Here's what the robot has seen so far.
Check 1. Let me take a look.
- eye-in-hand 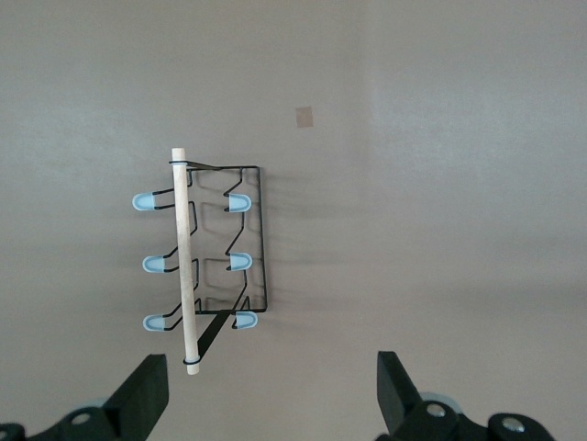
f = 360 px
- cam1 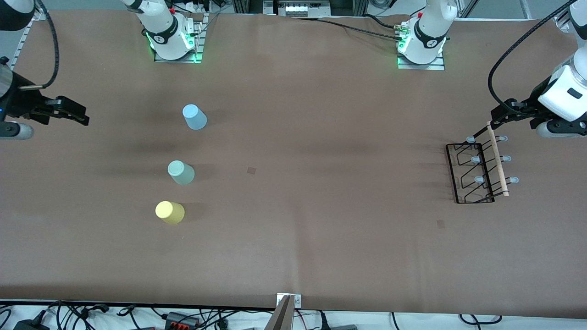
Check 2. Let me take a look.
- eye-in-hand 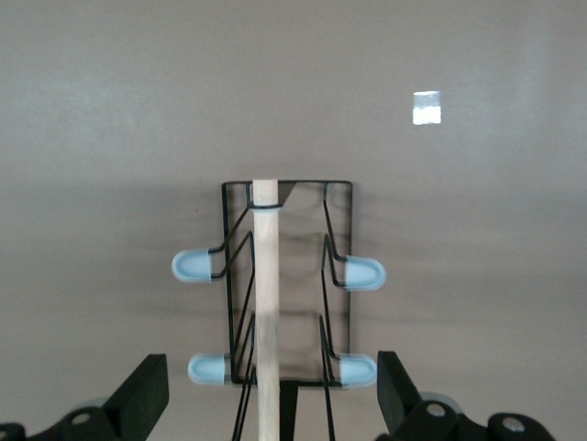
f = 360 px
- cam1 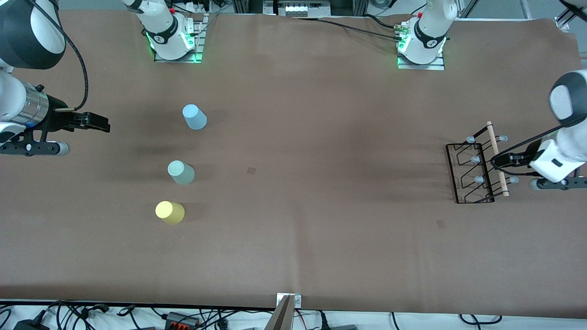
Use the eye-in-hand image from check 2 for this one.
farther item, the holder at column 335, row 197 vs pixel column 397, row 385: The holder at column 335, row 197
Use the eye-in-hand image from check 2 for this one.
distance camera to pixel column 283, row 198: 0.359 meters
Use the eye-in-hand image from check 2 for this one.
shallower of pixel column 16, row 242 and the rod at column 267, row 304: The rod at column 267, row 304
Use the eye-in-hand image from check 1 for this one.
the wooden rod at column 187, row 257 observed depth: 0.377 meters
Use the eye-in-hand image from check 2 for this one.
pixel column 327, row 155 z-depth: 0.354 meters
